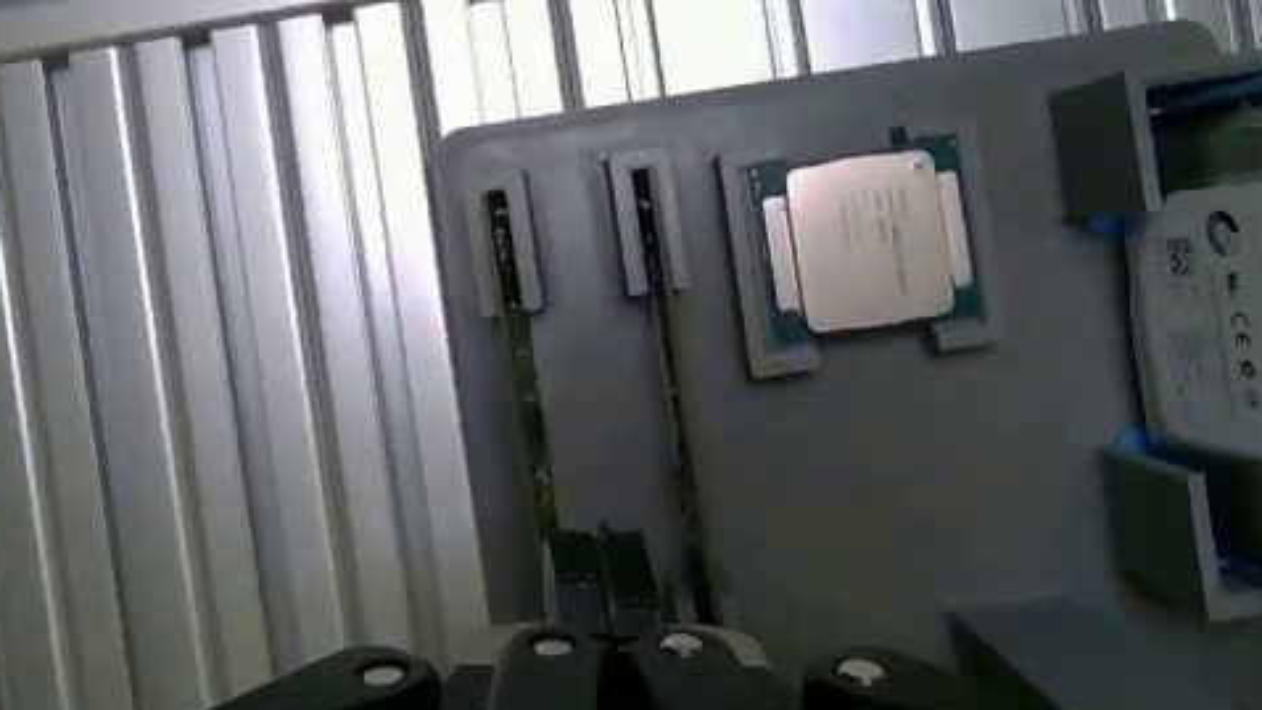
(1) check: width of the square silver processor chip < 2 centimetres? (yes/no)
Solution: no
